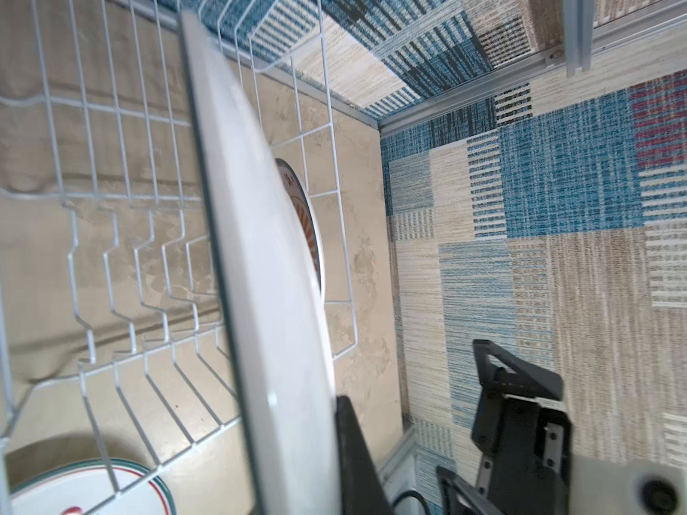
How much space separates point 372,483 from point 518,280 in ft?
2.124

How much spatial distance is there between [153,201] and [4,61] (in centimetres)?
15.0

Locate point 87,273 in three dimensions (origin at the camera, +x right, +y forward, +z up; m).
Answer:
(-0.244, 0.258, -0.014)

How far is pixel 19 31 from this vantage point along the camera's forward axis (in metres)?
0.226

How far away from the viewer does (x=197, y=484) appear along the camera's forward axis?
0.333 m

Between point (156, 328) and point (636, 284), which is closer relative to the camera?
point (156, 328)

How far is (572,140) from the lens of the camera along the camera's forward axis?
0.545 m

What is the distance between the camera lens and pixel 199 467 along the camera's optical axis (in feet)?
1.104

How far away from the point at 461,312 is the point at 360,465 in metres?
0.675

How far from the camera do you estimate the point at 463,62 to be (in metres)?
0.555

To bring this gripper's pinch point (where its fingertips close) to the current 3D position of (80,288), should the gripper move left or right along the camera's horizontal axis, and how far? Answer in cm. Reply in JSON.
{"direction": "left", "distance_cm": 24.0}

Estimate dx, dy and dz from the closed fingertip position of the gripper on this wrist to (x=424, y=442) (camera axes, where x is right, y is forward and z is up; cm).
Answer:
(21.0, 67.0, -39.4)

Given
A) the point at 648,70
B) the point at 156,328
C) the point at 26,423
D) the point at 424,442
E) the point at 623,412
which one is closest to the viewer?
the point at 26,423

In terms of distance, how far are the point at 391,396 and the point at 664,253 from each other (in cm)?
54.1

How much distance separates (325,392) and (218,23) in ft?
1.576

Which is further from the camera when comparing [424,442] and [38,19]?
[424,442]

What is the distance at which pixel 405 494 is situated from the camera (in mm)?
607

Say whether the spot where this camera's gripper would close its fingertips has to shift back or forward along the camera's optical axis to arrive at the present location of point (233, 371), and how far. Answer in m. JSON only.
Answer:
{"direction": "back", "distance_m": 0.046}

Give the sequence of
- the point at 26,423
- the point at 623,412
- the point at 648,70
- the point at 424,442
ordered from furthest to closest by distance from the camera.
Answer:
1. the point at 424,442
2. the point at 623,412
3. the point at 648,70
4. the point at 26,423

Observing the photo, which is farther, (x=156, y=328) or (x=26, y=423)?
(x=156, y=328)

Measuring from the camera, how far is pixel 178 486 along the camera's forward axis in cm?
31.7

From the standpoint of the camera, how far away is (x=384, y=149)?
77.7cm

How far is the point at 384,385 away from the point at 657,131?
0.636m

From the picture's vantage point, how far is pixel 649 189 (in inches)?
19.41

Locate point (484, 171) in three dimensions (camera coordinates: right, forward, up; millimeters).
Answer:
(301, 635, 175)

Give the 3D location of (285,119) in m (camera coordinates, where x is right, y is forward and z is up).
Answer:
(-0.099, 0.470, 0.215)

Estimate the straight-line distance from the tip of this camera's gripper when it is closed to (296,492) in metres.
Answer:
0.042
